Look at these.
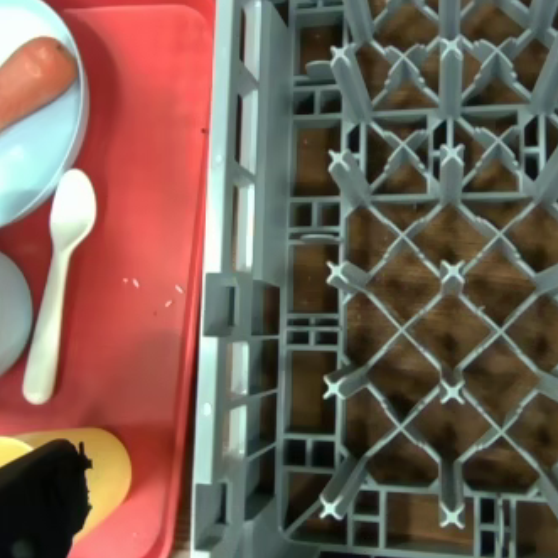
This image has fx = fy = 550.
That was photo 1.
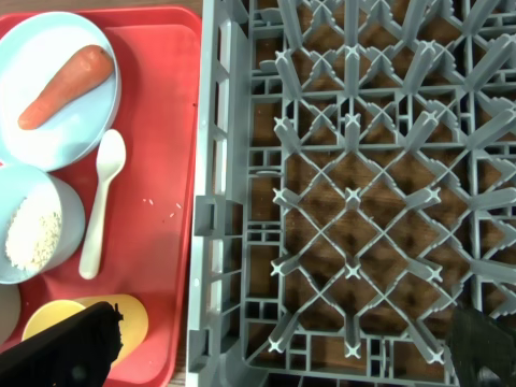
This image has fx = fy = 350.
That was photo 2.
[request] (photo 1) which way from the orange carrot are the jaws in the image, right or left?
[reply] right
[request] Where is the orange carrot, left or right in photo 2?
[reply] left
